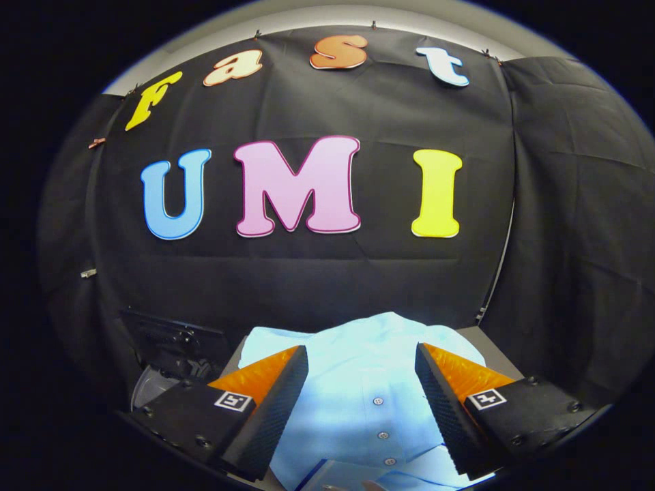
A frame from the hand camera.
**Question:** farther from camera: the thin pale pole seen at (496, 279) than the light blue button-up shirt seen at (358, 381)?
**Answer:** Yes

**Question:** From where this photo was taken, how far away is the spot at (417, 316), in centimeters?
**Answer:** 67.9 cm

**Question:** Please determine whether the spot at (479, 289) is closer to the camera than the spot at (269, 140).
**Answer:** No

